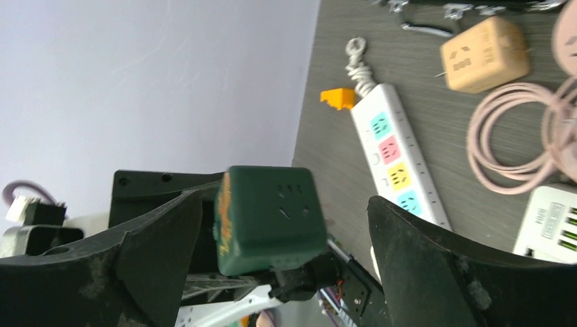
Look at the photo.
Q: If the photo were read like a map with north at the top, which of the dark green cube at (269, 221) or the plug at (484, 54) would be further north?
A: the plug
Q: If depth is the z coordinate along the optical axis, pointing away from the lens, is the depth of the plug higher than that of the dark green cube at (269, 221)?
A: yes
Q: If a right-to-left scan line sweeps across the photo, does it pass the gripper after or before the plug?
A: after
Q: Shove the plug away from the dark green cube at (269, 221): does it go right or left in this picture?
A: right
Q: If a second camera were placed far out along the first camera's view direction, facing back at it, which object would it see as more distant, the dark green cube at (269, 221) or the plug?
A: the dark green cube
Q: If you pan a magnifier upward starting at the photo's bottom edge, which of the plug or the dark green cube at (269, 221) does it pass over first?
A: the dark green cube
